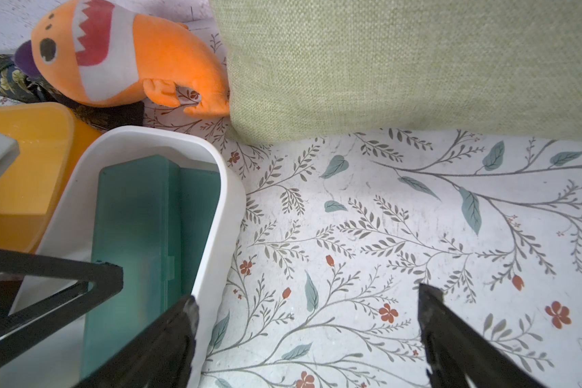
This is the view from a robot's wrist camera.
The gripper lines up with the orange plush by moving to the left.
The position of the orange plush @ <112, 55>, relative to the white tub @ <47, 366> in the camera's left/right, up/down and forward/back directions, is 0.7 inches right, 10.6 inches up and 1.8 inches forward.
